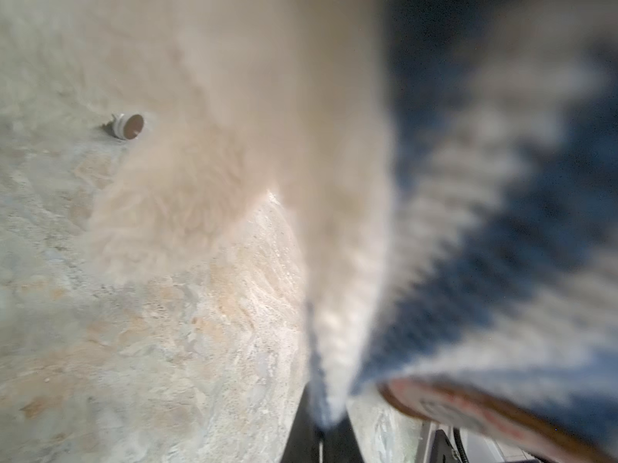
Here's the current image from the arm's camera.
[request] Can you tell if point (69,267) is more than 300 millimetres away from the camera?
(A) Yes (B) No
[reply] (B)
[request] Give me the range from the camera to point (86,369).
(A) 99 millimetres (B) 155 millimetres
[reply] (B)
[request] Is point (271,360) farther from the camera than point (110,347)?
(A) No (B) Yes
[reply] (B)
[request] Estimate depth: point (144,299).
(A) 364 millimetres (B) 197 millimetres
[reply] (B)
